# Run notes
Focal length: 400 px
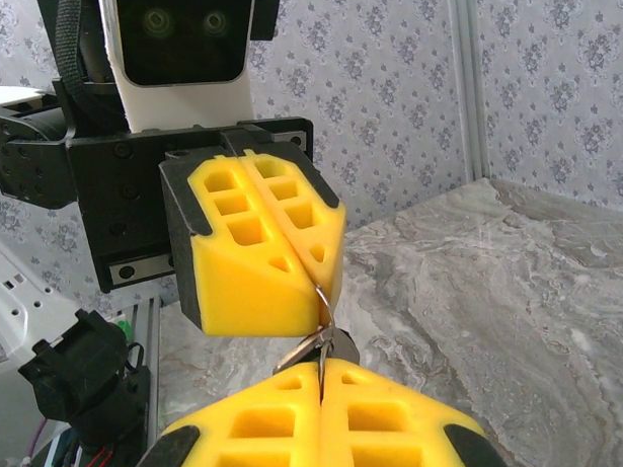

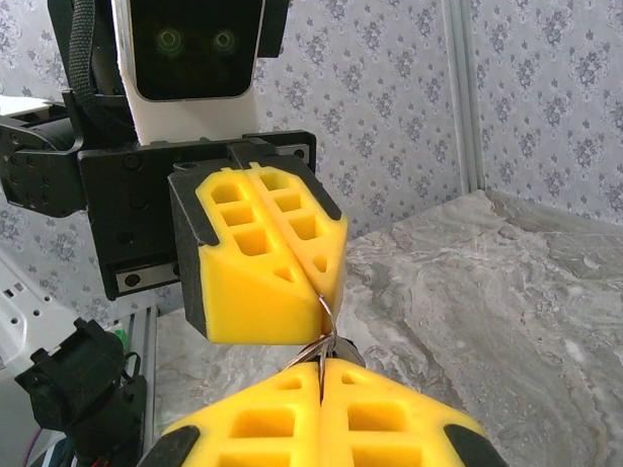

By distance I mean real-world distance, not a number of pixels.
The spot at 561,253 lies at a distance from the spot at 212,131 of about 579 millimetres.
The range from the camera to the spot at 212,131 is 164 millimetres.
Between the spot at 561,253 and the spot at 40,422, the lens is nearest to the spot at 40,422.
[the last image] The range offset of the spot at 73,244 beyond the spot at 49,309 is 275 millimetres.
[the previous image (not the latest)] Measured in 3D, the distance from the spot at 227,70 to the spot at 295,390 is 116 millimetres.
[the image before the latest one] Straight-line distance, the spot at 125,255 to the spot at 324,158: 643 millimetres.
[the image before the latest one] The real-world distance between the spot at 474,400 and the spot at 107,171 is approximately 378 millimetres.
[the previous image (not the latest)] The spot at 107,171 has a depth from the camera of 137 millimetres.
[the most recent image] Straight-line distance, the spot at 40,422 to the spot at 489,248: 631 millimetres.
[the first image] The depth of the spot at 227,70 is 144 millimetres.
